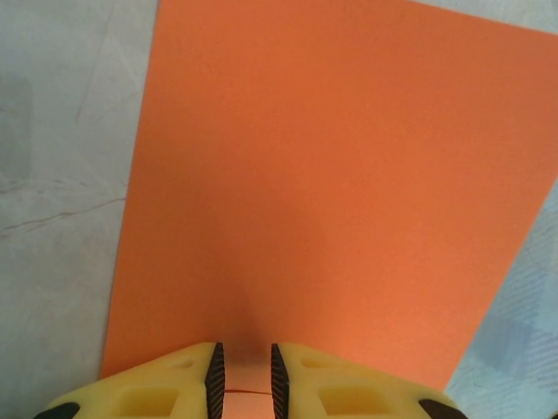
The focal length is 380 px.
Lining the jaws up with the orange sheet seen at (344, 171) requires a translation of 2.6cm right and 3.9cm up.
Moving straight along its axis, the tool tip reaches the level of the orange sheet seen at (344, 171) after 2.8cm.
